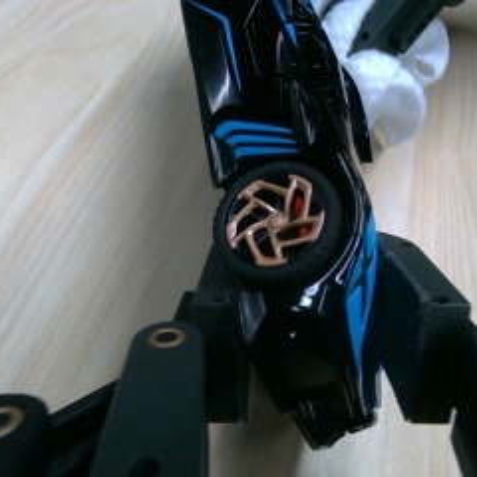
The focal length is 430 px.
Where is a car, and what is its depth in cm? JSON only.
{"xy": [285, 130], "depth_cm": 9.5}
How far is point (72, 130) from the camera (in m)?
0.146
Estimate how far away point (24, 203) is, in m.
0.128
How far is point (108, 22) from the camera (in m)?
0.177
